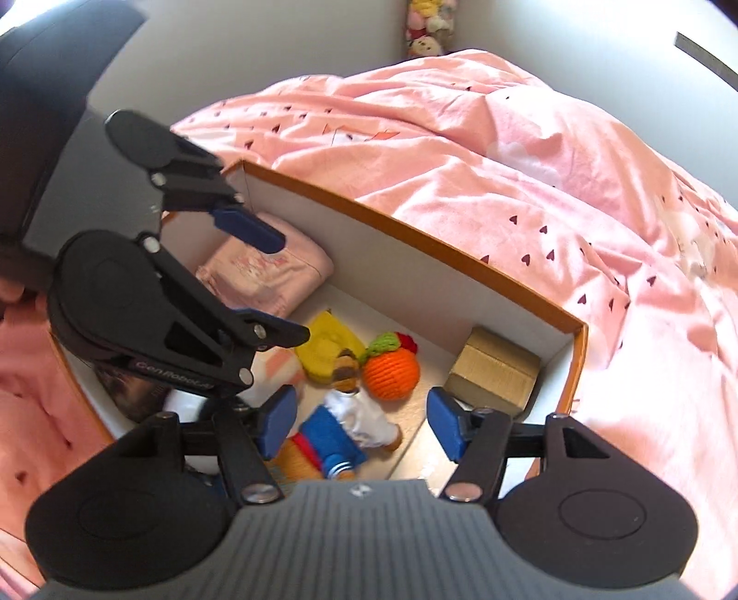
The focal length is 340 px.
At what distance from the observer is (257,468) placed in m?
0.064

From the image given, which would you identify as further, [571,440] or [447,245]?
[447,245]

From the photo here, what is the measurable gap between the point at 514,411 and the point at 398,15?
2.084 metres

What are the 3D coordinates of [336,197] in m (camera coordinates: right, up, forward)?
(-0.019, 0.080, 0.236)

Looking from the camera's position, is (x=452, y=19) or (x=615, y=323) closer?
(x=615, y=323)

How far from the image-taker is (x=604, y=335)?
0.277 metres

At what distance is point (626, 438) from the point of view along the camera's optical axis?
182 mm

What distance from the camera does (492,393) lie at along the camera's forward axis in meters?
0.216

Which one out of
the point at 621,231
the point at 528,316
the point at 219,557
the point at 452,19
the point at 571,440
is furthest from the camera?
the point at 452,19

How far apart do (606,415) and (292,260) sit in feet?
0.912

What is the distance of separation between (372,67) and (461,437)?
204.2 cm

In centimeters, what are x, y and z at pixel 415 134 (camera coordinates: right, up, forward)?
(8.2, 27.5, 48.6)

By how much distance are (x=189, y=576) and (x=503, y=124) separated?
0.600 m

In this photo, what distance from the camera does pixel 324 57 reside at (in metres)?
1.352

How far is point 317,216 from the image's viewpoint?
26.1 cm

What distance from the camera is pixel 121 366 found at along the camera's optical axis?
97mm

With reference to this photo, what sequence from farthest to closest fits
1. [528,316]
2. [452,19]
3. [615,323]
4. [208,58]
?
[452,19] > [208,58] > [615,323] > [528,316]

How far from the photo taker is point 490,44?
1.395 meters

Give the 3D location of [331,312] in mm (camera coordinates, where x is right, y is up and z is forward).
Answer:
(-28, -1, 309)

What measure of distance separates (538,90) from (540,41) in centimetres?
134.9

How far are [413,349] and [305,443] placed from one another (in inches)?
4.43

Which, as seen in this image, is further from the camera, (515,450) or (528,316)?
(528,316)

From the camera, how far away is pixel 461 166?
0.417m
